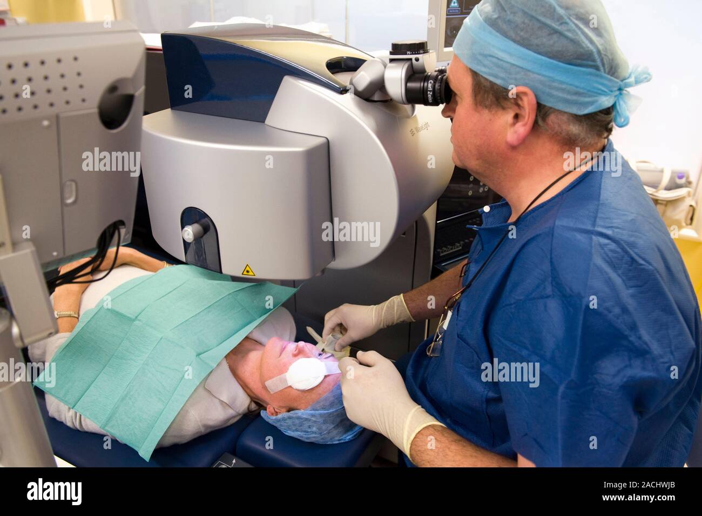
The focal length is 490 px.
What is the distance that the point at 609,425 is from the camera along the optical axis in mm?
682

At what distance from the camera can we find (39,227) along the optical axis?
21.4 inches

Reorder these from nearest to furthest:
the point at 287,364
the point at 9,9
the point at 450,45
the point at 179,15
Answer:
the point at 287,364
the point at 450,45
the point at 9,9
the point at 179,15

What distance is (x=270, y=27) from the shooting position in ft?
3.57

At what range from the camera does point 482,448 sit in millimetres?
864

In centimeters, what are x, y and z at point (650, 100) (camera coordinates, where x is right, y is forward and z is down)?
(176, 287, -93)

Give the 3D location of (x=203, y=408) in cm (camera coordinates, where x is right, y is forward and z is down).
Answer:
(-31, 103, 32)

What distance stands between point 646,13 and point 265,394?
2982 millimetres

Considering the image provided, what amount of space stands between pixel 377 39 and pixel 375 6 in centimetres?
16

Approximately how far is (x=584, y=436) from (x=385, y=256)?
0.72 metres

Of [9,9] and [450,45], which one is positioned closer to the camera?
[450,45]

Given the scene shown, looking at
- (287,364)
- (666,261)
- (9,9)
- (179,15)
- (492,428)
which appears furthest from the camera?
(179,15)

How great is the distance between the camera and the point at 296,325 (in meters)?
1.37

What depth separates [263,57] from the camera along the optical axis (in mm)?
854

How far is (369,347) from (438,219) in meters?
0.44

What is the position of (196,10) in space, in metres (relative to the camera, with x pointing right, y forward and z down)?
(-0.86, 2.73, -1.38)

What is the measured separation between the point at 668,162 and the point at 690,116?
271 millimetres

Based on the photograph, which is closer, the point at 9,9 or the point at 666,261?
the point at 666,261

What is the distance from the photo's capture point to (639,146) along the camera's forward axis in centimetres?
299

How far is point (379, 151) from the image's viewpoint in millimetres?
788

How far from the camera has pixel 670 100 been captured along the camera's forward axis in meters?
2.82

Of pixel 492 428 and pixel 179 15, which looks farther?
pixel 179 15

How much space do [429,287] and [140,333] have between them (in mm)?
692
